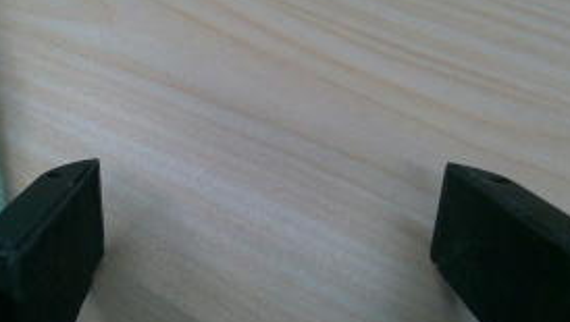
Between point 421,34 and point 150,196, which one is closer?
point 150,196

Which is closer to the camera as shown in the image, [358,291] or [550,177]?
[358,291]

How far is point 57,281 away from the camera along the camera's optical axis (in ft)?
0.217

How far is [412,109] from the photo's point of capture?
0.431 feet

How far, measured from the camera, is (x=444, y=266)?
10.5 centimetres

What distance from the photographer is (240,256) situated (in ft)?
0.344

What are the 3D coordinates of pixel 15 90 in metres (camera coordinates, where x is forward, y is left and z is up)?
(0.118, 0.076, 0.020)

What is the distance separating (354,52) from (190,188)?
65mm

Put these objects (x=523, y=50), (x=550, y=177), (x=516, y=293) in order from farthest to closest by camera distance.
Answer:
(x=523, y=50) > (x=550, y=177) > (x=516, y=293)

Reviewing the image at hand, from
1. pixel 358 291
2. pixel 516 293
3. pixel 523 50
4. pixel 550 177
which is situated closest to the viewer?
pixel 516 293

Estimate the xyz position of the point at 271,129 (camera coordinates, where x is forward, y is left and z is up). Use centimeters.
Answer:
(12.2, 0.4, 0.8)

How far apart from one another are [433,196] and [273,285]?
0.047 m

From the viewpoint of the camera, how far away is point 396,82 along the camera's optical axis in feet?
0.444

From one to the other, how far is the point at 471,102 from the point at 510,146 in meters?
0.016

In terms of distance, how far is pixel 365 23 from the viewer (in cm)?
14.5

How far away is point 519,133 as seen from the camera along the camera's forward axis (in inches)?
5.17

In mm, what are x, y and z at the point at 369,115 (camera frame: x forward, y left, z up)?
(129, -23, 13)

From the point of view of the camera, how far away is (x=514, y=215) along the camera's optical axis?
0.071m

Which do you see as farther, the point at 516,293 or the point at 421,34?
the point at 421,34

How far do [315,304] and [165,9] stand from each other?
0.098 m

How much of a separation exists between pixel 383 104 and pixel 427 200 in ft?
0.097

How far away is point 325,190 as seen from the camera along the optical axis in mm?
116
